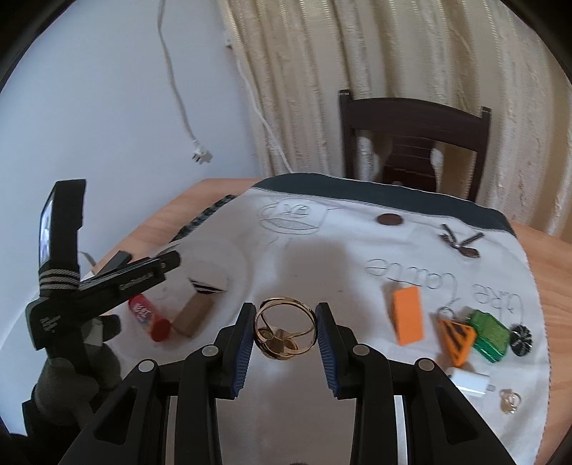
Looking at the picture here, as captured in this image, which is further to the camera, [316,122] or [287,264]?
[316,122]

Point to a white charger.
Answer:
(470,381)

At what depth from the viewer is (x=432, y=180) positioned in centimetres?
44.2

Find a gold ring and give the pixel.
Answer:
(284, 329)

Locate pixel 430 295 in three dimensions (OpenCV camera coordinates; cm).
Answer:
(17.4, 5.2, 22.4)

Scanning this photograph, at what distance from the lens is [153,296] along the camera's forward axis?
0.986ft

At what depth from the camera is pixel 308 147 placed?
66.8cm

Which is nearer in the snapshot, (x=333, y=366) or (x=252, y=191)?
(x=333, y=366)

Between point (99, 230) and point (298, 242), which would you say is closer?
point (298, 242)

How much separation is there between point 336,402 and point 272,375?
0.223 ft

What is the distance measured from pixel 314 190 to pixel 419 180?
11.09 inches

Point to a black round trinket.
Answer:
[520, 334]

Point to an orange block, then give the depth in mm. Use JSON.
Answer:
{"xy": [408, 315], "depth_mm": 192}

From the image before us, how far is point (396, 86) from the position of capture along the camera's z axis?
0.403 metres

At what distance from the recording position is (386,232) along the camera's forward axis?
1.051 ft

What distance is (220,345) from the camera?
82 mm

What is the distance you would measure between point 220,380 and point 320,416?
144 mm

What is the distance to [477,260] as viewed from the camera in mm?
240

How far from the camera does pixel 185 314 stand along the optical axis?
25.3 centimetres

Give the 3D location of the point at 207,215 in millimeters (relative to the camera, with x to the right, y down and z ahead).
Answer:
(-177, -82, 466)

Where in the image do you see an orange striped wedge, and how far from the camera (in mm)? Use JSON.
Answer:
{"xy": [458, 336], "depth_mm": 151}

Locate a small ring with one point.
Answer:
(509, 401)

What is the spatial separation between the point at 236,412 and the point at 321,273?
197 millimetres
